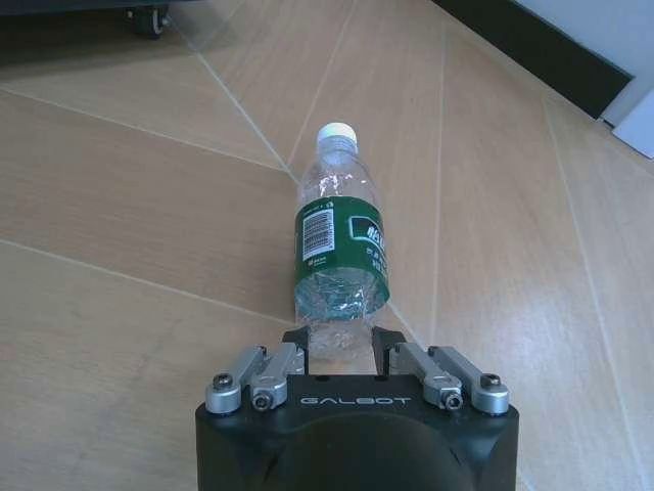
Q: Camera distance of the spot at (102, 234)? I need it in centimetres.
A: about 28.3 cm
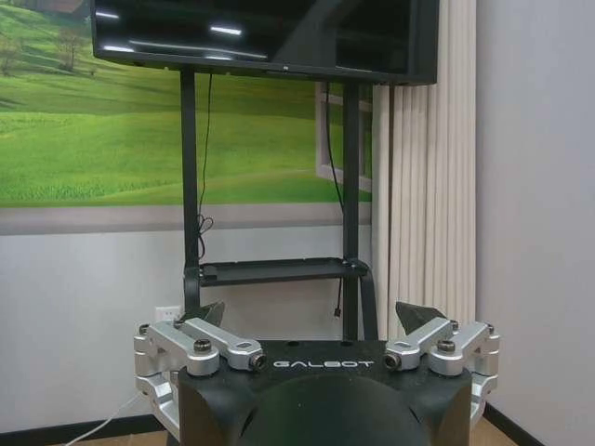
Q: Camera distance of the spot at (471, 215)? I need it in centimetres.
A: about 126.9 cm
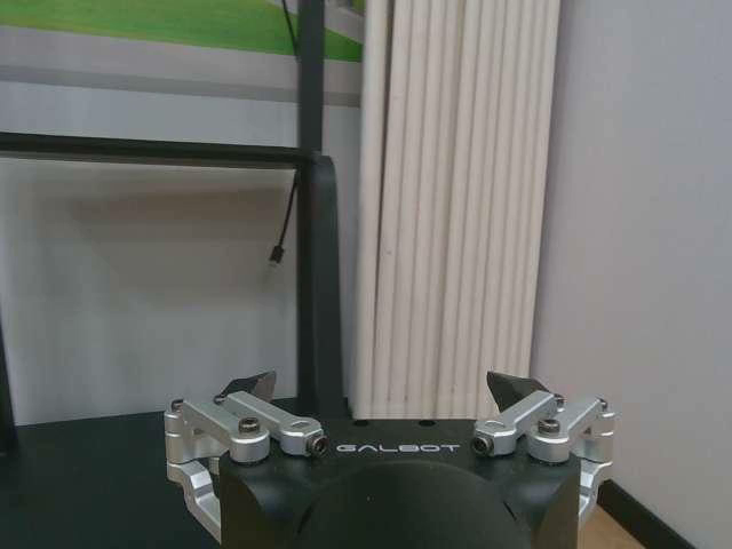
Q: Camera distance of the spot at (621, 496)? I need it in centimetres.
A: about 74.9 cm
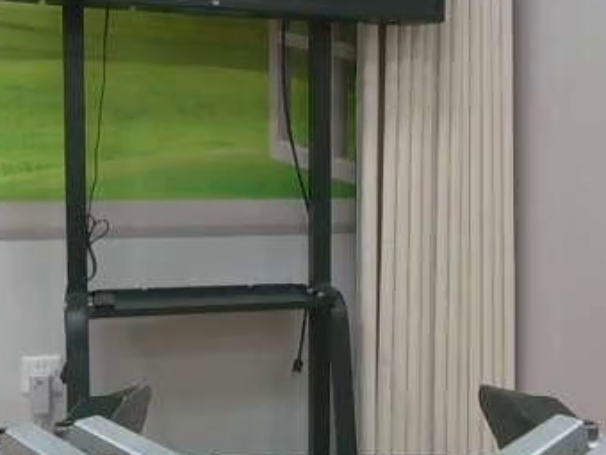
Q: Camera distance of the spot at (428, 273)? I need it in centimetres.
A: about 157.7 cm
